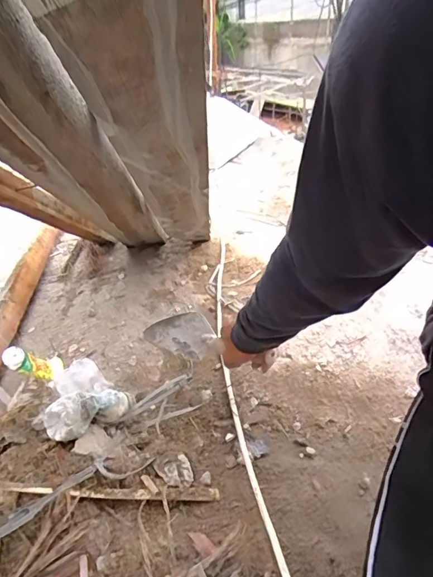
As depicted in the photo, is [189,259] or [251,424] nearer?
[251,424]

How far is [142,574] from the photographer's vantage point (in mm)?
520

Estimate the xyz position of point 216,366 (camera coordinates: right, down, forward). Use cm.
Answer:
(-0.1, 14.6, 83.5)

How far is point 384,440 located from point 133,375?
17.25 inches

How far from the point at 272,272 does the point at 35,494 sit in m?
0.398

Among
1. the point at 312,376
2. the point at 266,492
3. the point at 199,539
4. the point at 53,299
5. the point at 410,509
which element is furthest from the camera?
the point at 53,299

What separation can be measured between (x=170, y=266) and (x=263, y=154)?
4.101 ft

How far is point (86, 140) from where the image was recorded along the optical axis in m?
0.506

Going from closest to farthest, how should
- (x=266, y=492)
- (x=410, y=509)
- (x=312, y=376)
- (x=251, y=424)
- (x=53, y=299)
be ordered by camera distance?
1. (x=410, y=509)
2. (x=266, y=492)
3. (x=251, y=424)
4. (x=312, y=376)
5. (x=53, y=299)

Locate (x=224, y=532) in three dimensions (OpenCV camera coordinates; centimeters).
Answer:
(1.0, 30.9, 56.9)

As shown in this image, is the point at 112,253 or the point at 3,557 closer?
the point at 3,557

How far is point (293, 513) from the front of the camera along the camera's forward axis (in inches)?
23.20

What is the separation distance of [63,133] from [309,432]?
54.5cm

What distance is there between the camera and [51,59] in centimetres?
40.9

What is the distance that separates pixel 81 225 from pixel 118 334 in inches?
10.62

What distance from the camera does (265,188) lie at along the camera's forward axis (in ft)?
5.648

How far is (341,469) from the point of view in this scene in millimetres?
644

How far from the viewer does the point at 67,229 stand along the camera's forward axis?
1.004m

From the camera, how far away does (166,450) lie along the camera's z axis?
641mm

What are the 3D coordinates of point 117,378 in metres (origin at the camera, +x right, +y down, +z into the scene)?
(-0.181, 0.164, 0.820)

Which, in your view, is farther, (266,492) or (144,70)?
(266,492)

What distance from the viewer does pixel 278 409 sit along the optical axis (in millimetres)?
744

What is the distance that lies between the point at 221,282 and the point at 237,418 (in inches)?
17.96
